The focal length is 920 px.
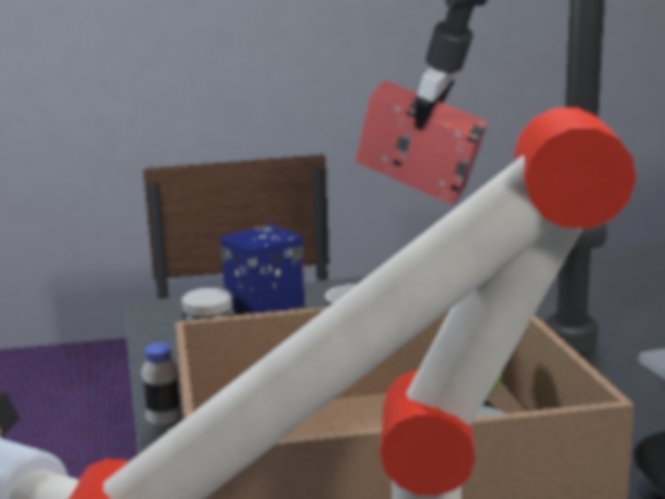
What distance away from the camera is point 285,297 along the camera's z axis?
1123mm

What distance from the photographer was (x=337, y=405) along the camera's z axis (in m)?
1.113

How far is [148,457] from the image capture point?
1.912ft

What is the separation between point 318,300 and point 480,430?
0.639 m

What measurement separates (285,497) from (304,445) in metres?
0.054

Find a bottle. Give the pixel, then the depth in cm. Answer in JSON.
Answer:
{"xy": [160, 386], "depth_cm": 106.4}

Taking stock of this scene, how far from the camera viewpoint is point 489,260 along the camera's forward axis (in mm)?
579

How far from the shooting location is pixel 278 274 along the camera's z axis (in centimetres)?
110.9

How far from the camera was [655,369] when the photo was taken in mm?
1184

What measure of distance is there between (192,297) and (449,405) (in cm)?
52.8

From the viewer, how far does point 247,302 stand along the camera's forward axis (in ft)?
3.628

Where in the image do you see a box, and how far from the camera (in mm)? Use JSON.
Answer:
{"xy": [417, 150], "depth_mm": 1675}

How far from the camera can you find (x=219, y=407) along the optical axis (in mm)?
581

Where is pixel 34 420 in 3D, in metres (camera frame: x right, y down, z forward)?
(-0.895, 0.515, 2.702)

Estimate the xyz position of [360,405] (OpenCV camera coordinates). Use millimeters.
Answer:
(32, 186, 1112)
